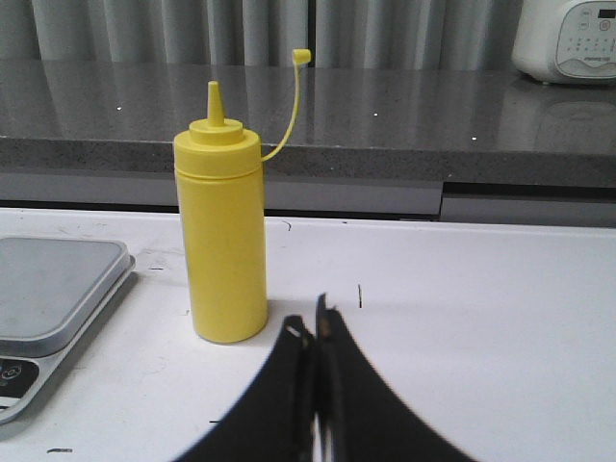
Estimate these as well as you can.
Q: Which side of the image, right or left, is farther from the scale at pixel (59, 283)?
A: right
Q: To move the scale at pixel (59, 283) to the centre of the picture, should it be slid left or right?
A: right
